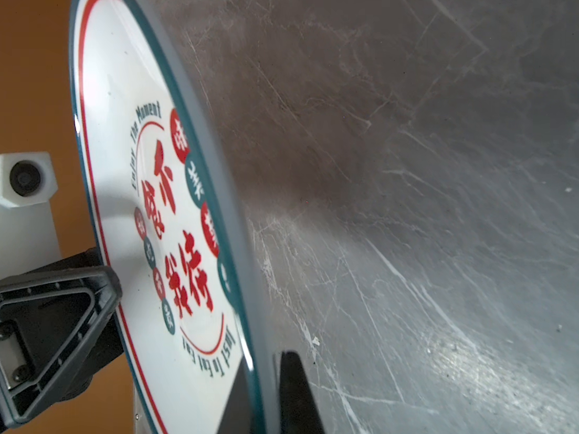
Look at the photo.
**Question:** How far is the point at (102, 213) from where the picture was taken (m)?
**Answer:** 0.213 m

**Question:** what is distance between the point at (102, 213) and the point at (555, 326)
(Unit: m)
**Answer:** 0.234 m

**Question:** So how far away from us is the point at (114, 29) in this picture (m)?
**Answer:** 0.117 m

